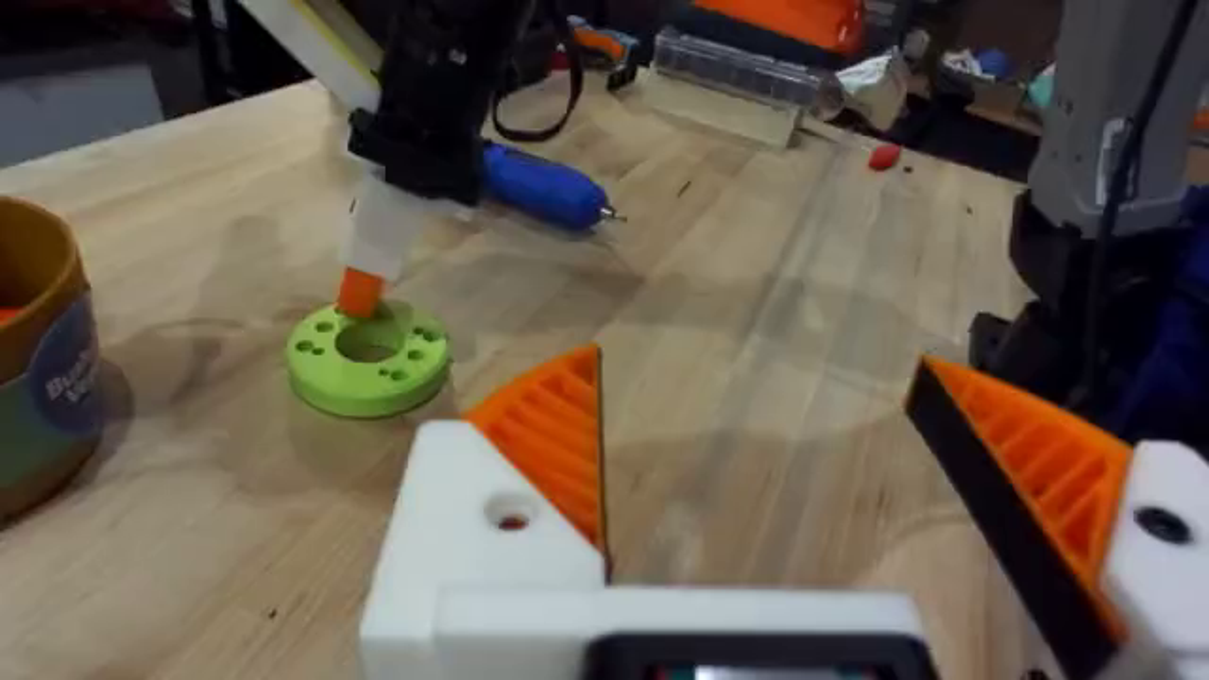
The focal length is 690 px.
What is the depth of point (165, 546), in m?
0.30
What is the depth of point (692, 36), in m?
0.79
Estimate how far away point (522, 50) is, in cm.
79.4
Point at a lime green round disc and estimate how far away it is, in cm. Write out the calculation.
Position in the image: (367, 365)
Edges: (288, 365), (448, 356)
Apparent size = sqrt((448 - 288)^2 + (365 - 356)^2) = 160 px
True size: about 8.5 cm
Distance = focal length * true size / apparent size = 690 * 8.5 / 160 = 36.7 cm
